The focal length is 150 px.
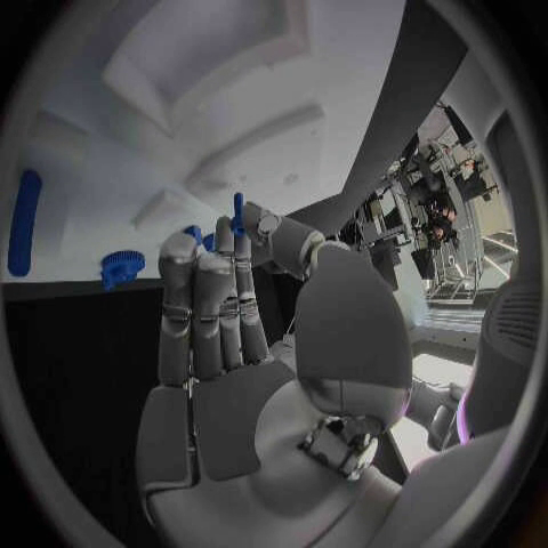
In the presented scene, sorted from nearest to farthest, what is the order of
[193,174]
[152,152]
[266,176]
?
[152,152] → [193,174] → [266,176]

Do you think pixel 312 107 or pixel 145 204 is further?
pixel 145 204

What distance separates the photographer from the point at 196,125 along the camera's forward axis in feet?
0.21

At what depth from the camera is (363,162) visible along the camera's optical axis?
0.16 metres

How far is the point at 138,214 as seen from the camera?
10.5cm

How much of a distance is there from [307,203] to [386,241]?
4.286 feet

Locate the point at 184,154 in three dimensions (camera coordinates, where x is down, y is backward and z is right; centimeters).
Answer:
(-6.3, -8.0, -5.6)

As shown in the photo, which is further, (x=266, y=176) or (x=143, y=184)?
(x=266, y=176)

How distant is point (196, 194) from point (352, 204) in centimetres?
32.1

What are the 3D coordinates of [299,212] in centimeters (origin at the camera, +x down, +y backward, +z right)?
(-8.6, -26.2, 5.3)

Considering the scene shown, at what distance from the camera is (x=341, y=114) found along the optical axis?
8.3 centimetres

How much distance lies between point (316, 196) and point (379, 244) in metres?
1.30

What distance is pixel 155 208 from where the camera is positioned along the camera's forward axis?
0.351ft

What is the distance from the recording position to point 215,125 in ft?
0.23

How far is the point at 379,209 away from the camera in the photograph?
41.48 inches

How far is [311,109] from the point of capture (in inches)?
3.03

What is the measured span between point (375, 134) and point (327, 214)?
8.13 inches
